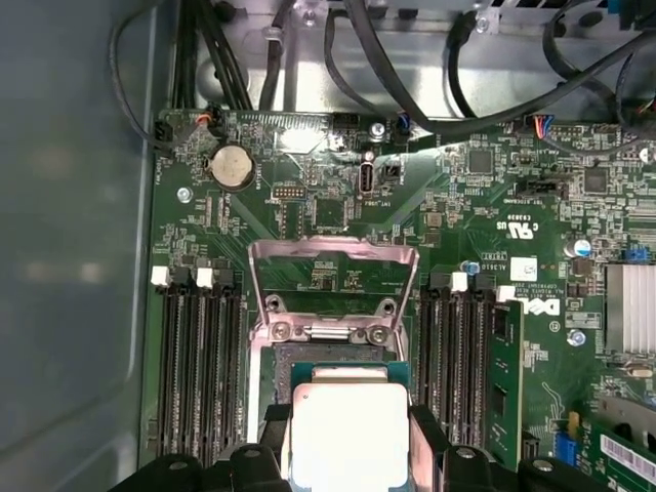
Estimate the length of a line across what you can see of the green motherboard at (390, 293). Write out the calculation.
Physical size ≈ 21.9 cm
Opposite edges: (152, 285), (606, 301)
Apparent size = √((606 - 152)² + (301 - 285)²) = 454 px
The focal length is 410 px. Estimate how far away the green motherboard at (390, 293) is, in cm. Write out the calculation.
Distance = focal length × physical size / apparent size = 410 × 21.9 / 454 = 19.8 cm
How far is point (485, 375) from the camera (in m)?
0.192
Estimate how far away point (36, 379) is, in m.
0.129
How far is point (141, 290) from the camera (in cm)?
19.5
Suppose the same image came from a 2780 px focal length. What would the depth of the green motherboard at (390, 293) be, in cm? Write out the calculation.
Distance = focal length × physical size / apparent size = 2780 × 21.9 / 454 = 134.1 cm
